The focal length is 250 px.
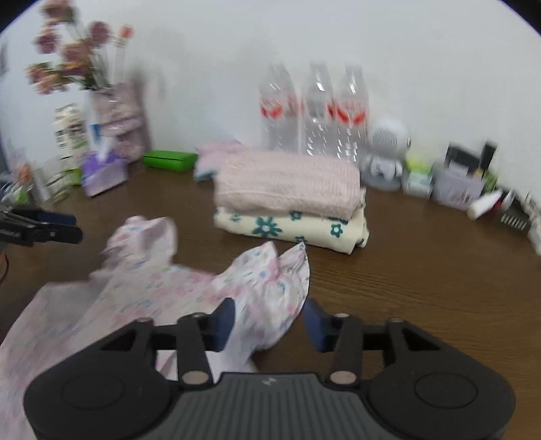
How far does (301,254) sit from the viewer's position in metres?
0.277

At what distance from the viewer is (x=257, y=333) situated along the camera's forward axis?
0.201 m

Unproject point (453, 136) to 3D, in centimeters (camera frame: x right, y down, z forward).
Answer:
(37.7, -22.0, 38.1)

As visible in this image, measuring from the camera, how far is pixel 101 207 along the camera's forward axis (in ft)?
1.400

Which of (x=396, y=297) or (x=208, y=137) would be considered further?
(x=208, y=137)

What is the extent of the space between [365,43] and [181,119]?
1.610 ft

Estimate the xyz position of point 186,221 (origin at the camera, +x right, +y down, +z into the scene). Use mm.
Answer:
(-126, -34, 365)

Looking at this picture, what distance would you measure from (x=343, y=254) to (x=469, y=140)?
0.401 meters

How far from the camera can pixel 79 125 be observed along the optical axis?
1.578 feet

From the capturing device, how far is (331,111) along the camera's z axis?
0.412 m

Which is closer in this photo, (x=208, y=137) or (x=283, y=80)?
(x=283, y=80)

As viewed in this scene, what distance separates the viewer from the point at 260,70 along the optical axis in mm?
447

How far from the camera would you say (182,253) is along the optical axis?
310 millimetres

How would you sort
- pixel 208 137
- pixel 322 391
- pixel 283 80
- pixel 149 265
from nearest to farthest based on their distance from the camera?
pixel 322 391, pixel 149 265, pixel 283 80, pixel 208 137

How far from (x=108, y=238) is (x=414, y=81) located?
616 millimetres

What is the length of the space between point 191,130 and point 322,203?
1.639 ft

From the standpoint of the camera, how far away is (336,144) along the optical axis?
1.474 ft
